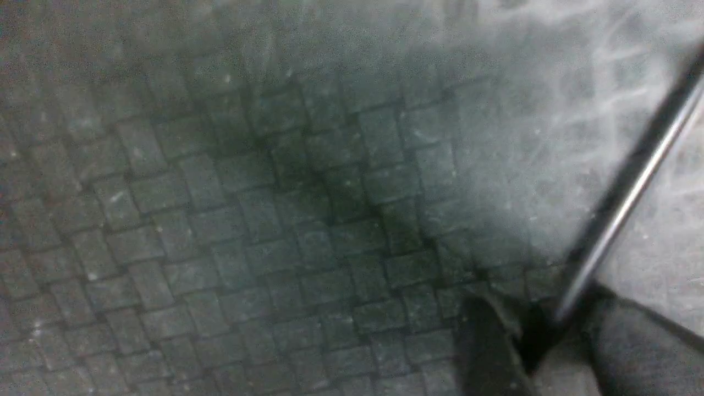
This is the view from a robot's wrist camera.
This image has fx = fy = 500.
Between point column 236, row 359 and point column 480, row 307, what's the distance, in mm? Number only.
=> 64
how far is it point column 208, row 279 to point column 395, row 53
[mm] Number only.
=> 69
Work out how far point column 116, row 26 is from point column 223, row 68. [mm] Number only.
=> 23
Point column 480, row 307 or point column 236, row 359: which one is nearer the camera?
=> point column 480, row 307
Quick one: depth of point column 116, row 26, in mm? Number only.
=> 104
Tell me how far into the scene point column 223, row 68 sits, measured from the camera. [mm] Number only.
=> 106
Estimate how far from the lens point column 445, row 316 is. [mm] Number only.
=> 121
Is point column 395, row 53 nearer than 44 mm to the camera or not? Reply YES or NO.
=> NO
